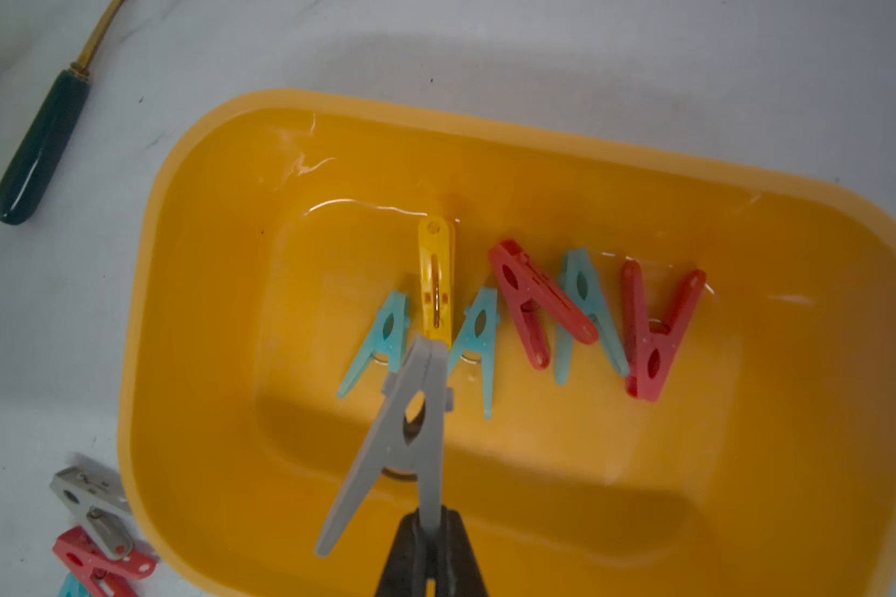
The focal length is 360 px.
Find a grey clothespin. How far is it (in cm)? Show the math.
Position in the image: (96, 499)
Edge pixels: (69, 467), (132, 546)
Size in the image = sqrt((132 - 69)^2 + (546 - 467)^2) = 101 px
True size ≈ 5.6 cm
Distance = focal length * true size / size in the image = 360 * 5.6 / 101 = 20.0 cm
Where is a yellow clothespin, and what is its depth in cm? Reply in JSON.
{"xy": [436, 237], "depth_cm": 16.2}
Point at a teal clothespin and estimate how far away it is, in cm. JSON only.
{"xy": [580, 280], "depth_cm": 16.2}
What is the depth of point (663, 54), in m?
0.164
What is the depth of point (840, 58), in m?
0.156
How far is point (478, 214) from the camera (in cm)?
16.9
